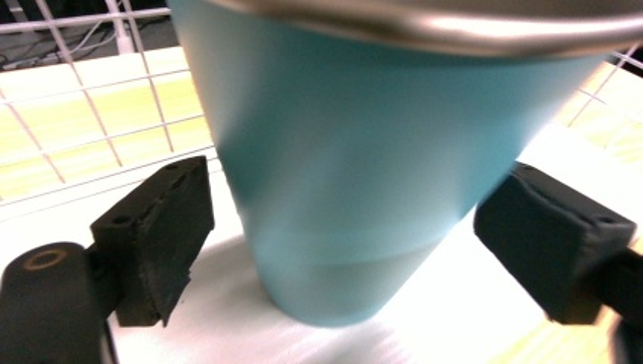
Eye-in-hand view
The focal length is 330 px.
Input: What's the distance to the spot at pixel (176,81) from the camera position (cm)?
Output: Approximately 26.5 cm.
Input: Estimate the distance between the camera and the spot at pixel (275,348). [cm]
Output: I'd say 11.8 cm.
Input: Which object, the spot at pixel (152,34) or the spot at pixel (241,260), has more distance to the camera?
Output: the spot at pixel (152,34)
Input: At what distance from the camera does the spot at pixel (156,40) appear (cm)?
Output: I'd estimate 164.0 cm.
